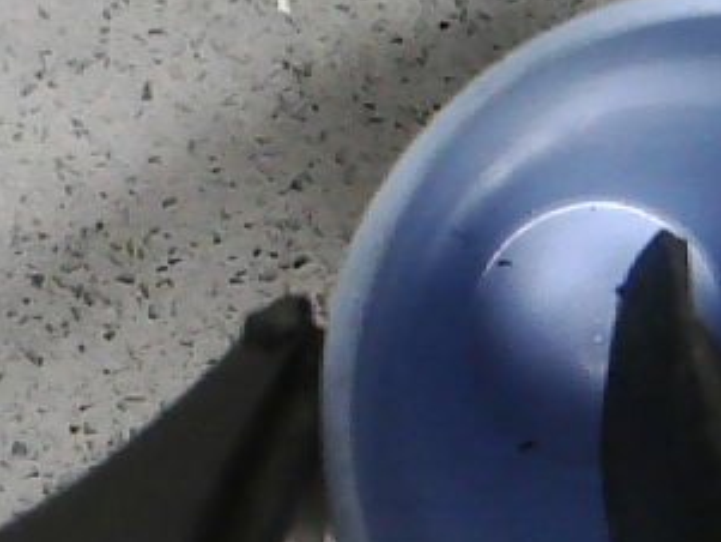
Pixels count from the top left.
The depth of pixel (x=132, y=128) is 0.218 metres.
The segment joining pixel (x=132, y=128) and pixel (x=588, y=317) has a length of 0.090 metres.
The picture puts pixel (x=588, y=317) at a depth of 0.186 metres.
Pixel (x=422, y=478) sits 0.133 metres from the camera.
Judging by eye, pixel (x=417, y=444) is 0.135 metres from the camera.
Looking at pixel (x=710, y=473) and pixel (x=326, y=248), what sits nearer the lens is pixel (x=710, y=473).
